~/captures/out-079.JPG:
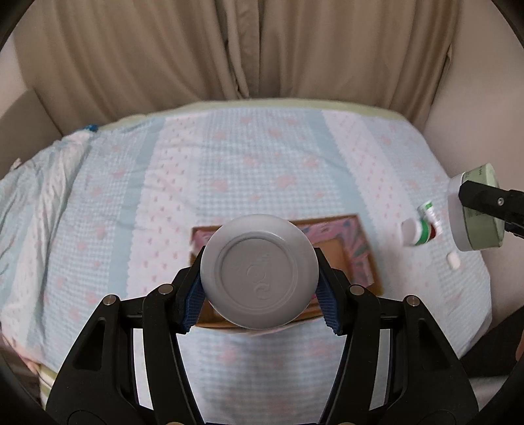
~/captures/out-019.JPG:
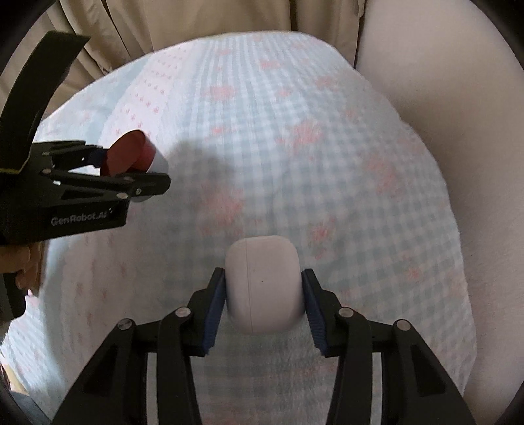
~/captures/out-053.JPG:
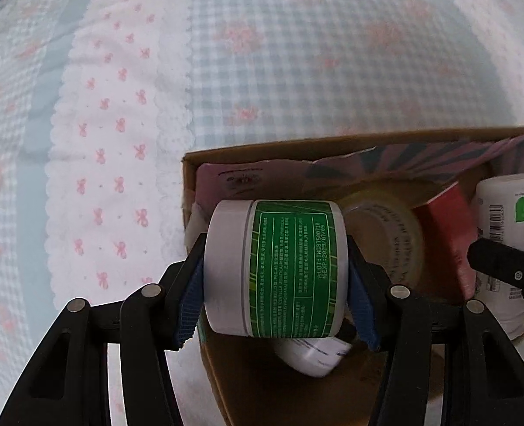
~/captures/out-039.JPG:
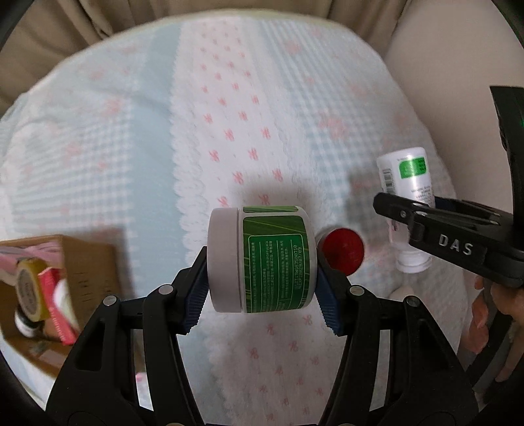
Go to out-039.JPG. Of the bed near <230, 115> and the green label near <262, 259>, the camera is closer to the green label.
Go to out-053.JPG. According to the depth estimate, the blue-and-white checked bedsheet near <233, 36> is 22.9 cm from the camera.
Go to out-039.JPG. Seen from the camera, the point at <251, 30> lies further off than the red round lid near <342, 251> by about 13.2 cm.
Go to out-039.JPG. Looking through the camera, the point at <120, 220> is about 19.9 cm away.
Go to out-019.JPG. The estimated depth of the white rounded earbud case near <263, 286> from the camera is 10.0 cm.
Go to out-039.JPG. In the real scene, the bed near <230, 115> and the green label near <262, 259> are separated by 22.2 cm, point to point.
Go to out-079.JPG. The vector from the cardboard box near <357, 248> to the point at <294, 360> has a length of 24.6 cm.
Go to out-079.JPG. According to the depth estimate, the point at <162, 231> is 42.3 cm from the camera.
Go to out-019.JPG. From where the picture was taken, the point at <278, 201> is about 16.8 cm away.
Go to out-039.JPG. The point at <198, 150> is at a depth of 23.2 cm.
